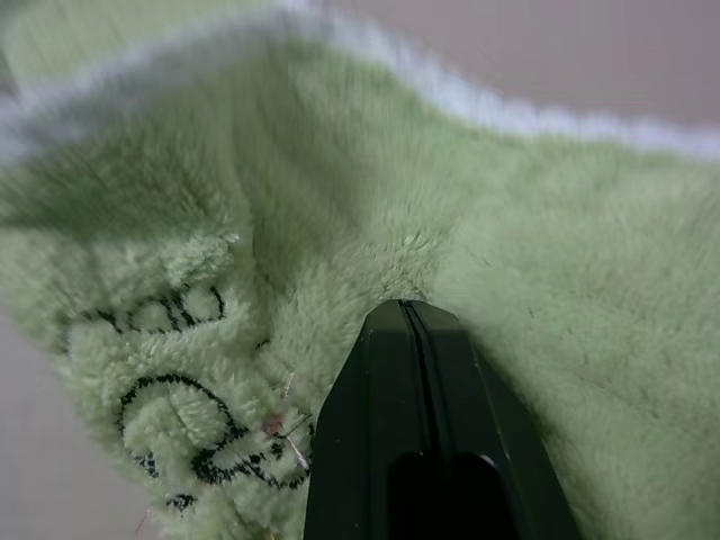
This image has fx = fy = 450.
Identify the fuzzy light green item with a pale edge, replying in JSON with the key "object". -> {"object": "towel"}
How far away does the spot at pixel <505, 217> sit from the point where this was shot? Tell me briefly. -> It's about 94 mm away.
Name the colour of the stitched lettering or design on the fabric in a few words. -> Black
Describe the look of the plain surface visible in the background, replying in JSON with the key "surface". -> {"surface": "plain, smooth-looking, pale greyish"}
